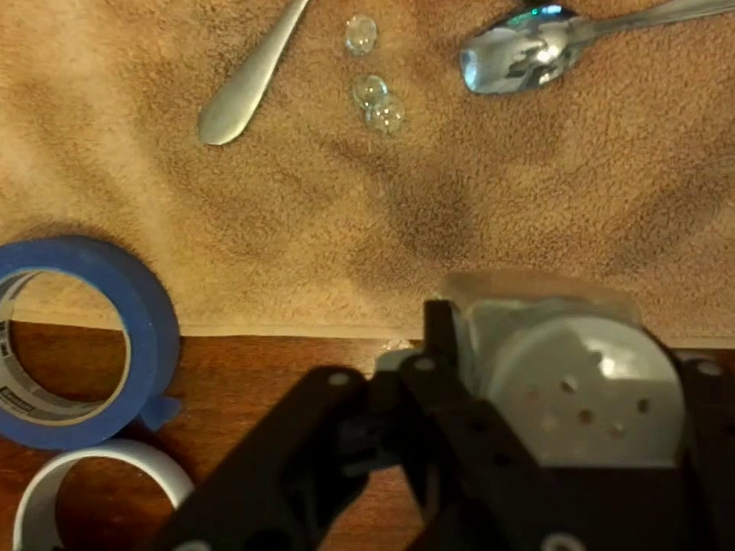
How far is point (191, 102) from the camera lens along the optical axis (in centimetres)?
29.9

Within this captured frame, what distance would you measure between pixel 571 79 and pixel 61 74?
0.859 feet

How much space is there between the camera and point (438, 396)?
111 millimetres

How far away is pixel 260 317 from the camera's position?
1.005 ft

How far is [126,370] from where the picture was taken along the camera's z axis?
291 mm

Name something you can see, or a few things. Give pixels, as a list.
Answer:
- white ring [144, 456]

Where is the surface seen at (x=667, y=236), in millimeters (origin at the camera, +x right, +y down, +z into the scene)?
(157, -20, 281)

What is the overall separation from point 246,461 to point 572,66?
259 millimetres

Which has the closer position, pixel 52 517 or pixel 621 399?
pixel 621 399

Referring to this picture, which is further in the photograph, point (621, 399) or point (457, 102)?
point (457, 102)

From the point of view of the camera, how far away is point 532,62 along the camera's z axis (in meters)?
0.28

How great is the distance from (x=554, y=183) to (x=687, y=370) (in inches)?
7.18

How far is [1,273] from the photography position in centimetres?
29.0

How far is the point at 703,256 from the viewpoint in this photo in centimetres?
27.9

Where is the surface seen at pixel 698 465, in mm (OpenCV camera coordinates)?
(51, 30, 82)

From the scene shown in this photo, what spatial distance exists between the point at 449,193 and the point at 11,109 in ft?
0.75

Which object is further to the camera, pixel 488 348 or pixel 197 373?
pixel 197 373

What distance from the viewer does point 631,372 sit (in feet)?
0.38
